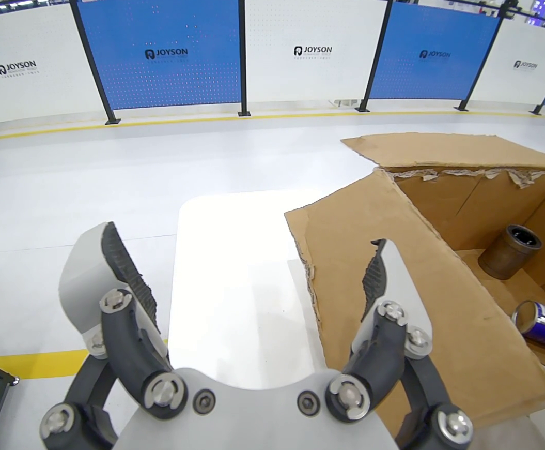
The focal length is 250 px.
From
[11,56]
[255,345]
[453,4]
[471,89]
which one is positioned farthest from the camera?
[471,89]

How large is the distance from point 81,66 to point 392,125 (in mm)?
3177

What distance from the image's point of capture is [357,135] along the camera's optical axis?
8.205ft

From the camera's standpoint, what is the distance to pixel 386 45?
2.690 m

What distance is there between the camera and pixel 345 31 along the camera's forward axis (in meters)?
2.517

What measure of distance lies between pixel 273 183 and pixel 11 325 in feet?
5.322

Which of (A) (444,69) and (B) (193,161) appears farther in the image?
(A) (444,69)

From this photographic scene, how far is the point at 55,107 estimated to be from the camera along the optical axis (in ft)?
7.430

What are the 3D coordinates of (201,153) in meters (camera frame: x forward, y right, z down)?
(2.070, -0.600, -0.607)

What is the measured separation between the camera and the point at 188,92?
2.509 m

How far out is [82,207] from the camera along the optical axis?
1.498 metres

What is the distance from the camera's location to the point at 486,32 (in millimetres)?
2793

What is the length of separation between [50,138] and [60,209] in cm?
125.1

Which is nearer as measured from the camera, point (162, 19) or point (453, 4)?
point (162, 19)

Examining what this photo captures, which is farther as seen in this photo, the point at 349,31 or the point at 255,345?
the point at 349,31

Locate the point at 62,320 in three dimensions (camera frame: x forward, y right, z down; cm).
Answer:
(98.0, -92.7, 42.3)

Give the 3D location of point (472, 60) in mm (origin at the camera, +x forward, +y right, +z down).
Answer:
(2982, 2427, -1983)

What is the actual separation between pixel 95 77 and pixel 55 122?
0.683 metres

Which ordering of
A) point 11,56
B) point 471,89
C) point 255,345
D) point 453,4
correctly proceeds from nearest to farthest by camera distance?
point 255,345, point 11,56, point 453,4, point 471,89

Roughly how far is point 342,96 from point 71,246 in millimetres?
3023

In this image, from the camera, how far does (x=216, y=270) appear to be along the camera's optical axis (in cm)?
36.3

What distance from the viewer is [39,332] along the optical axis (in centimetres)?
92.7

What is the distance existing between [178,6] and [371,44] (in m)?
1.963
